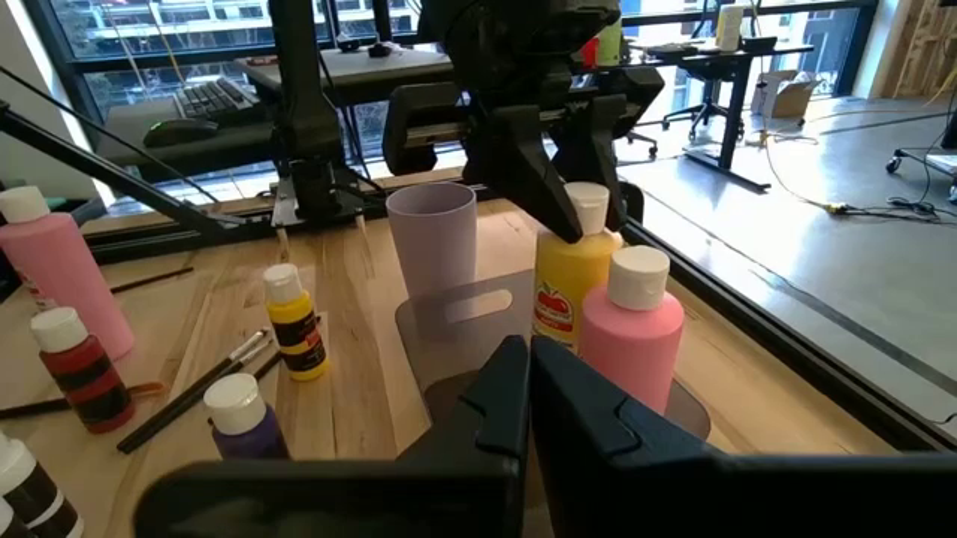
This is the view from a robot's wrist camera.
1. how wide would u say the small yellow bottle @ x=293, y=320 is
0.032 meters
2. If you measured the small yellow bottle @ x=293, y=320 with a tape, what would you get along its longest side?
0.102 meters
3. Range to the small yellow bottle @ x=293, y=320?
0.382 meters
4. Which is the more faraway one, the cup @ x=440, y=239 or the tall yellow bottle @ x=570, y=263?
The cup
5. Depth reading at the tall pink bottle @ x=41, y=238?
0.380 meters
